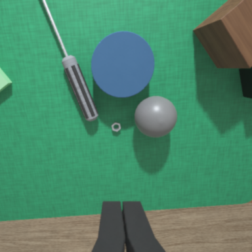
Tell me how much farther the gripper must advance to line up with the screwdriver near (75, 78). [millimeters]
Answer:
~113 millimeters.
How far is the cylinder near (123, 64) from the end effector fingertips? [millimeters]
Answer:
~129 millimeters.
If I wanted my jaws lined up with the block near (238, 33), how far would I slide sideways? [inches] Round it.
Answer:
4 inches to the right.
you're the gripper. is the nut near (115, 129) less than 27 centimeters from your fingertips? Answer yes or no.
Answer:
Yes.
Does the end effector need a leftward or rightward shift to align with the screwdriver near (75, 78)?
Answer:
Left.
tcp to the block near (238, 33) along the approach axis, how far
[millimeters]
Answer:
~81 millimeters.
